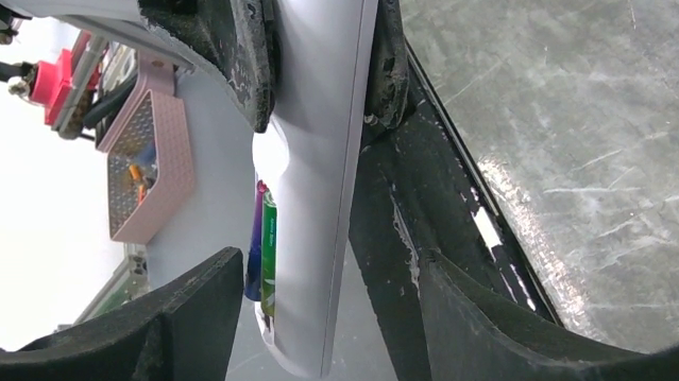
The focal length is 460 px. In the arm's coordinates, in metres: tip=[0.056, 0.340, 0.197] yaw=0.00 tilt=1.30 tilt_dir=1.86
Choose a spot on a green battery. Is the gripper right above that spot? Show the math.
Green battery: at (267, 252)
Going straight down, the gripper lands at: (328, 255)
Gap right in the picture ≈ -0.001 m
Gap up in the picture ≈ -0.002 m
Picture right, in the arm's axes = (cos(yaw), sin(yaw)) = (cos(0.00), sin(0.00)) = (1.000, 0.000)
Picture up, in the arm's axes = (-sin(yaw), cos(yaw)) = (0.000, 1.000)
Move = gap right × picture right + gap up × picture up = -0.001 × (1.000, 0.000) + (-0.002) × (0.000, 1.000) = (-0.001, -0.002) m
New position = tip + move = (0.056, 0.340) + (-0.001, -0.002) = (0.055, 0.338) m
Distance to move = √((-0.001)² + (-0.002)²) = 0.002 m
Lined up (within 0.02 m)? 0.002 < 0.02, so yes
